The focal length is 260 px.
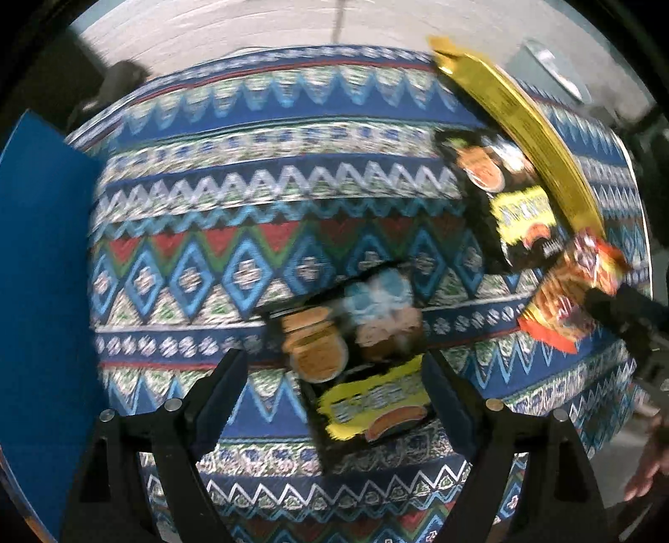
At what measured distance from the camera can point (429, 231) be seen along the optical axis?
0.134m

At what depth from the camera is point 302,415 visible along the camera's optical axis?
0.117m

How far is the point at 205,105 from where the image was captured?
131 millimetres

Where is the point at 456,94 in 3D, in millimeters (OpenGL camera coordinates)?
(93, 137, -147)

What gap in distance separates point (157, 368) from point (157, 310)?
33 millimetres

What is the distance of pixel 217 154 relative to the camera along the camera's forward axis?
0.429 feet

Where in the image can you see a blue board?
(35, 272)

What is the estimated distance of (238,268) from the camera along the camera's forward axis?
0.412ft

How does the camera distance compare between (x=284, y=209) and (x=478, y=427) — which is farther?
(x=284, y=209)

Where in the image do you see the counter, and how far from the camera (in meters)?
(250,175), 0.132 meters

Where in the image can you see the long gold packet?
(528, 133)

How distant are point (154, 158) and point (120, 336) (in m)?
0.109

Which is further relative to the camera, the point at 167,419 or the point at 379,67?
the point at 379,67

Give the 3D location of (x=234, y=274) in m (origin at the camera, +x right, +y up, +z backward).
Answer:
(-0.051, -0.001, -0.125)

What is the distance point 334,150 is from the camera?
139 millimetres

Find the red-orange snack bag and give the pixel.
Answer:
(574, 293)

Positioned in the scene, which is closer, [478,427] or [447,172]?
[478,427]

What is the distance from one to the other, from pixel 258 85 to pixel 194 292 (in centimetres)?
14.1

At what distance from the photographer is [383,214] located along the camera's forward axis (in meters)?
0.133

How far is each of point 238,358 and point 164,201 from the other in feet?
0.329

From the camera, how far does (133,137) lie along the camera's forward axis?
0.118 m
